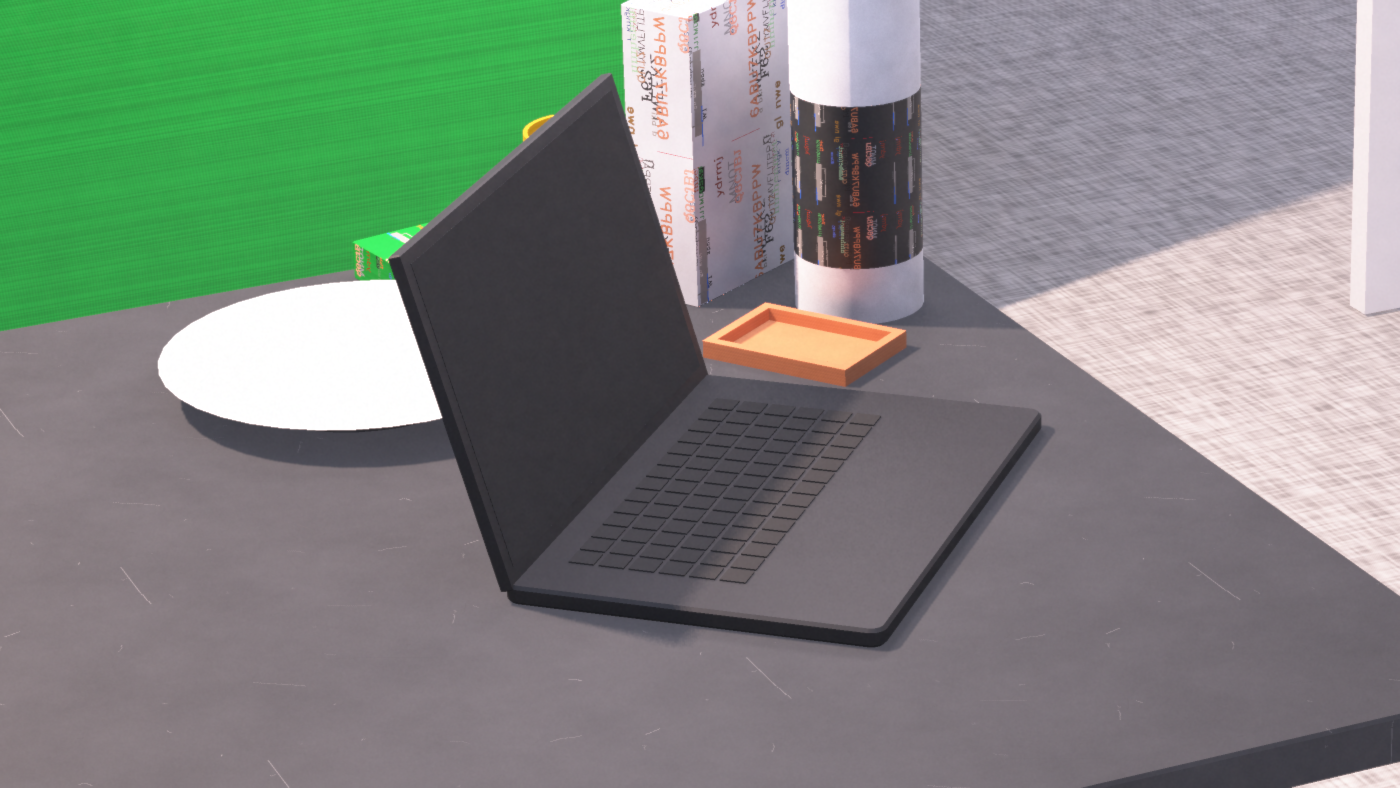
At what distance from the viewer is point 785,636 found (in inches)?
101.81

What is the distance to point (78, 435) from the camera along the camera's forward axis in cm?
290.2

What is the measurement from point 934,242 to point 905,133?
6.705 feet

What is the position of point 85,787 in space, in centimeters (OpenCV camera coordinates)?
(-33.3, 21.3, 244.0)

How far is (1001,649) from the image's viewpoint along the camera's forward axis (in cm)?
256.3

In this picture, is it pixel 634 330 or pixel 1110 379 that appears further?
pixel 1110 379

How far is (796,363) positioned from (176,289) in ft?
2.39

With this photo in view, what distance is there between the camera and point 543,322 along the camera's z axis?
2729mm

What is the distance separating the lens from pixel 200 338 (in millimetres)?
3000

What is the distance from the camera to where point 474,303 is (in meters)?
2.65

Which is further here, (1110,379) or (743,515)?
(1110,379)

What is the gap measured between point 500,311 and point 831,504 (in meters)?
0.24

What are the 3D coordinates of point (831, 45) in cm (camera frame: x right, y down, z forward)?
(8.7, -23.0, 296.7)

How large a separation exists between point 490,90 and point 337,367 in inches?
24.12

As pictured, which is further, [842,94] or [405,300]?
[842,94]

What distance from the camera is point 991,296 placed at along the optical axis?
4880 mm

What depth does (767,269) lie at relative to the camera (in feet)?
10.28

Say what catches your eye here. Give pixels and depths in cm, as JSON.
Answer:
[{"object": "plate", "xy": [306, 361], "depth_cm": 299.8}, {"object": "box", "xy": [713, 134], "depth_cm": 304.9}]
